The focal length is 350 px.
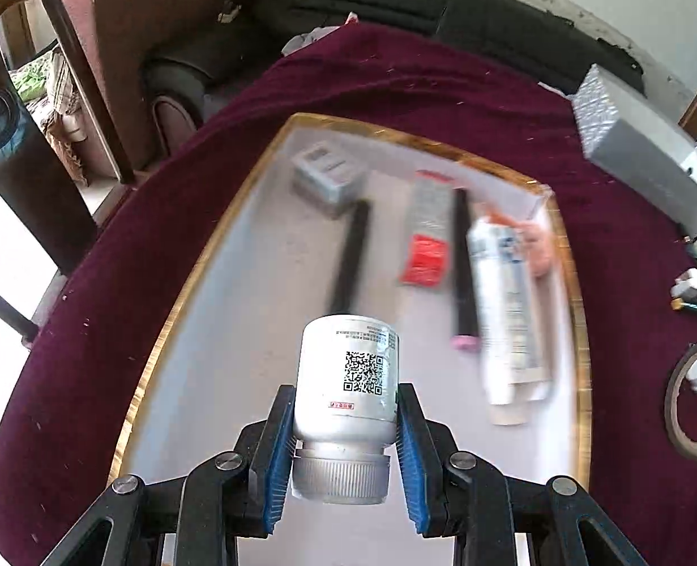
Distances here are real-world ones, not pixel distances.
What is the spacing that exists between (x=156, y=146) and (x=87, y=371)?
1337 millimetres

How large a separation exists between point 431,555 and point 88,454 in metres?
0.200

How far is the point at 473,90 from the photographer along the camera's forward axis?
42.5 centimetres

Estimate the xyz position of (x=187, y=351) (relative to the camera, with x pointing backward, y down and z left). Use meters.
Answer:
(-0.176, 0.037, 0.090)

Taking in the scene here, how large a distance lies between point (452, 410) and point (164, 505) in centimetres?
16.7

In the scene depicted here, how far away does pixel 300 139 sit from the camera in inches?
10.54

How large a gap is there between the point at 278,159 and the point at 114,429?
0.712 ft

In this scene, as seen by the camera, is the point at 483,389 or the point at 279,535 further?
the point at 483,389

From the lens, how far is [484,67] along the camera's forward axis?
0.496 metres

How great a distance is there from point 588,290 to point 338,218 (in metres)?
0.232

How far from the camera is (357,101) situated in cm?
34.1

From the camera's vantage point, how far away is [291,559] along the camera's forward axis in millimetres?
132

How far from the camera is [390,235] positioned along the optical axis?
0.248 m

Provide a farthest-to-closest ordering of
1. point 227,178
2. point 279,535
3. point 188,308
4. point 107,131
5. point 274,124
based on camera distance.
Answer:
point 107,131 → point 274,124 → point 227,178 → point 188,308 → point 279,535

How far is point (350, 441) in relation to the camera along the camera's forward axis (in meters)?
0.093

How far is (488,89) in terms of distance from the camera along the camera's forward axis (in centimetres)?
44.2

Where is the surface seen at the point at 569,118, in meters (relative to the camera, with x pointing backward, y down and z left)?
(-0.456, -0.287, -0.373)

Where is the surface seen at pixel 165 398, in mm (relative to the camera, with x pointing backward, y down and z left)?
(-159, 60, 98)

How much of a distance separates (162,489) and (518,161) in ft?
1.361

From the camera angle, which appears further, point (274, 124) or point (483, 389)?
point (274, 124)

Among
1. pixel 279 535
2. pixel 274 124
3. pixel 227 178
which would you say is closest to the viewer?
pixel 279 535

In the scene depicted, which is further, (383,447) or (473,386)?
(473,386)

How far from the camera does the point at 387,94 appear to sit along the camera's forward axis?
361 mm
